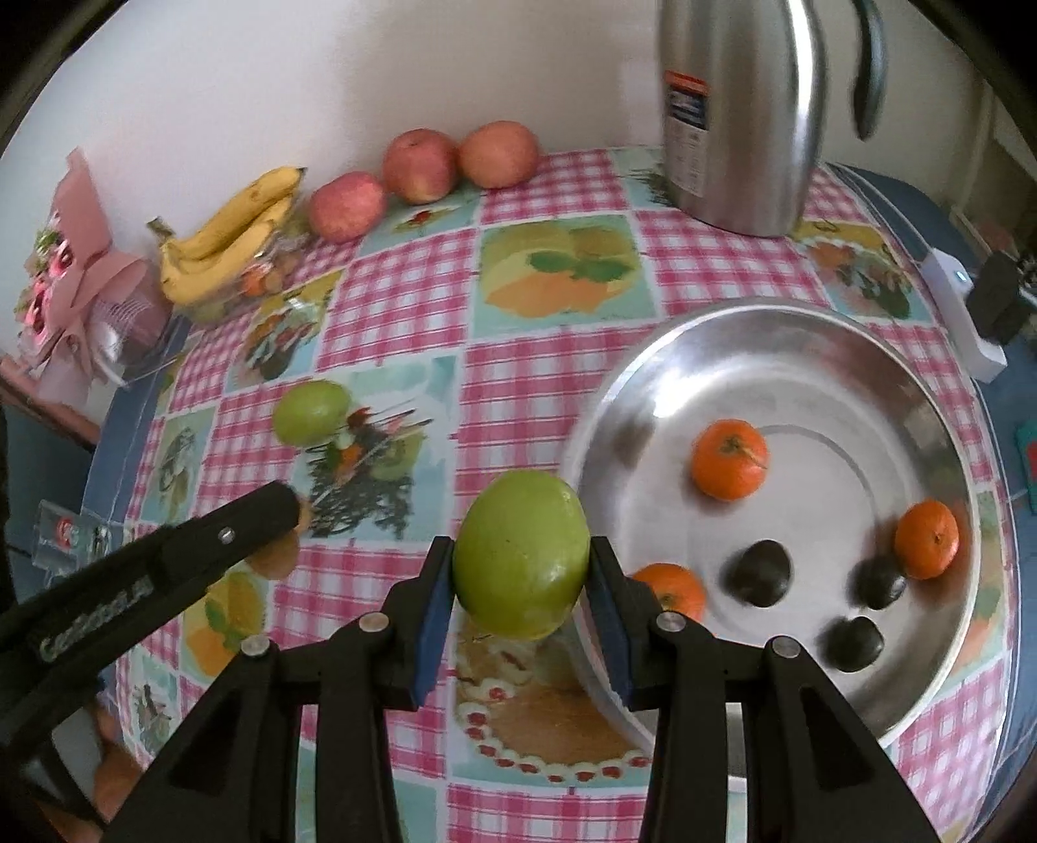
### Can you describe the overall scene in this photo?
A black gripper holds a round green fruit above a table covered with a pink checkered, fruit-patterned tablecloth. A shiny metal bowl on the right holds orange citrus fruits and dark rounded items. Bananas, reddish fruits, a metal jug and a pink-wrapped bouquet are along the back and left.

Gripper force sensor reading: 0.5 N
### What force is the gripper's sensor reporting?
The gripper's force sensor is reporting 0.5 N.

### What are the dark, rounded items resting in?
The dark, rounded items are in the shiny metal bowl.

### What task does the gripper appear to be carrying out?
Picking and placing fruit

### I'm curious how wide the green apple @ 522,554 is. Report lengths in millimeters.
37 millimeters

